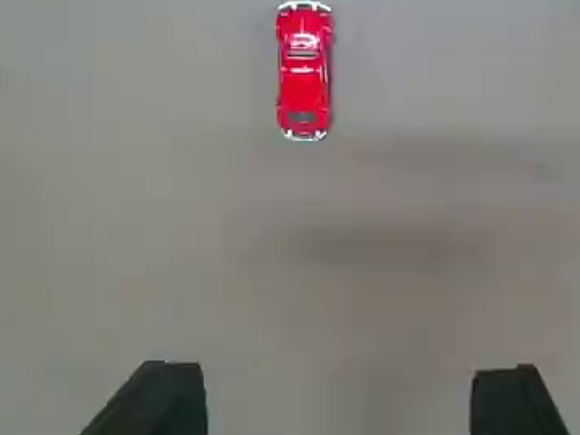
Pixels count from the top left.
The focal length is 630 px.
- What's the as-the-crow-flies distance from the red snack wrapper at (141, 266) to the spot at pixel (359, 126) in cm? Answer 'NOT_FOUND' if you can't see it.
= NOT_FOUND
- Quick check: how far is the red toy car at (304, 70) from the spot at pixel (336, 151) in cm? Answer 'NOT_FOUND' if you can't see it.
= 8.2
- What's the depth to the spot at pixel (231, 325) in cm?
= 62.3
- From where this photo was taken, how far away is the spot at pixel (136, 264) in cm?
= 61.5
